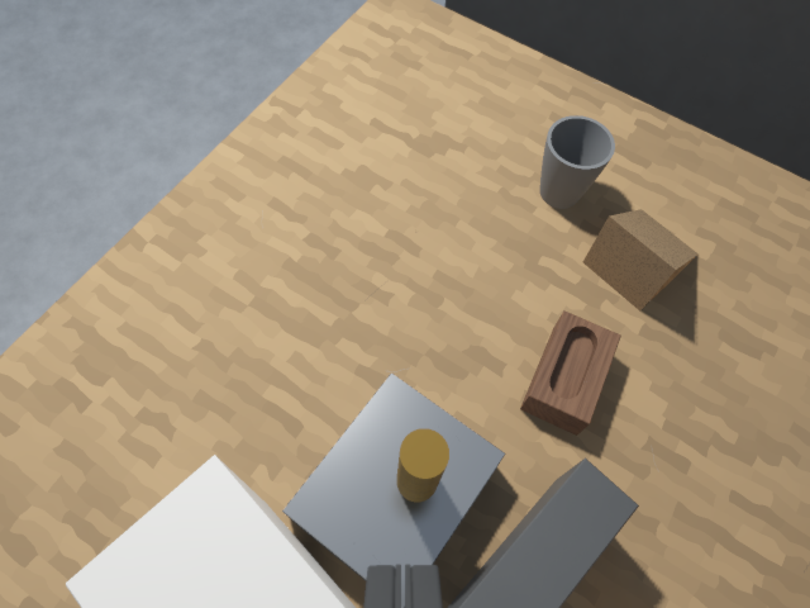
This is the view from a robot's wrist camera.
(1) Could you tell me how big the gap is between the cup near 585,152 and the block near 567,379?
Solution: About 0.093 metres
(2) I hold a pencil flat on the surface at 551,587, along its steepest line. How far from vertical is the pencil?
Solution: About 90 deg
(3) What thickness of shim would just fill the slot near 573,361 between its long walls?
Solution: About 0.019 metres
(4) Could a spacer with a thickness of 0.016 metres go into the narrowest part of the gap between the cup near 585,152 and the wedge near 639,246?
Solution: Yes
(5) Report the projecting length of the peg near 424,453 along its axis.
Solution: About 0.067 metres
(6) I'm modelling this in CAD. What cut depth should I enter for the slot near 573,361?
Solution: About 0.009 metres
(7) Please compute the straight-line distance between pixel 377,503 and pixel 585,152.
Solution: About 0.284 metres
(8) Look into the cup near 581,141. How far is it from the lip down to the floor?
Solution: About 0.049 metres
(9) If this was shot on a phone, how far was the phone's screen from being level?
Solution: About 26 deg
